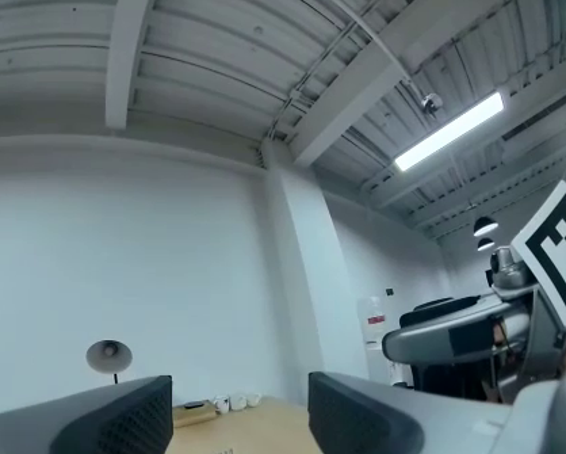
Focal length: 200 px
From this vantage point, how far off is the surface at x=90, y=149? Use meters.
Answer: 1.087 m
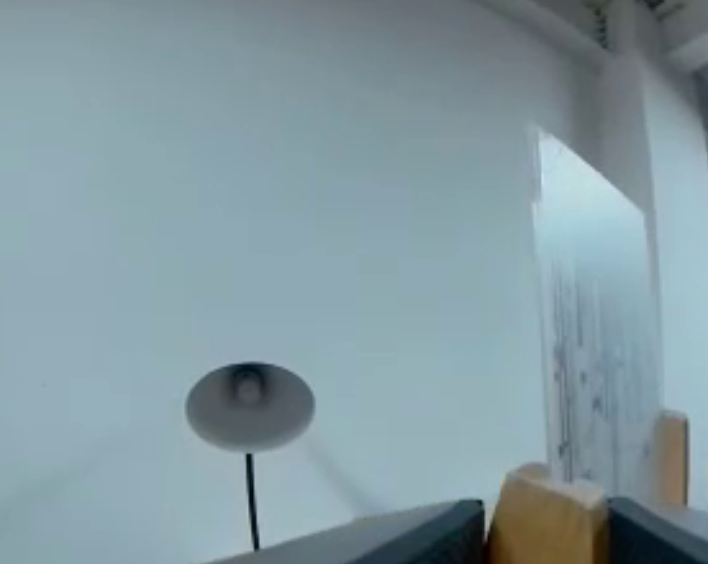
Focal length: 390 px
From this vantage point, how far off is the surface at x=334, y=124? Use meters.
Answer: 1.070 m
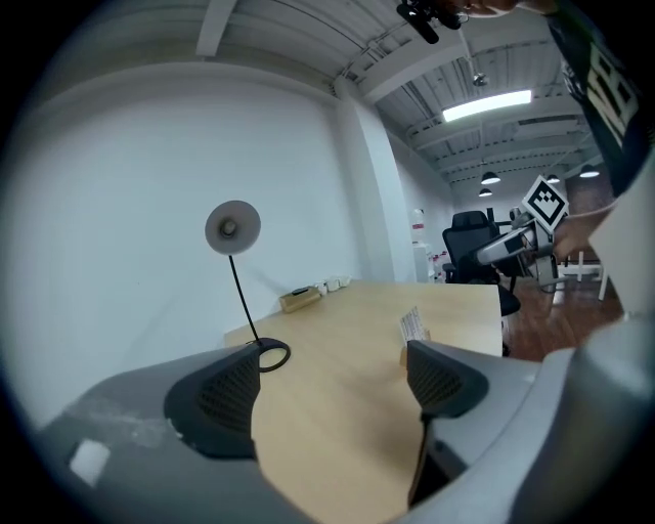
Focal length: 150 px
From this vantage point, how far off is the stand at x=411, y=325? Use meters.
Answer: 0.334 m
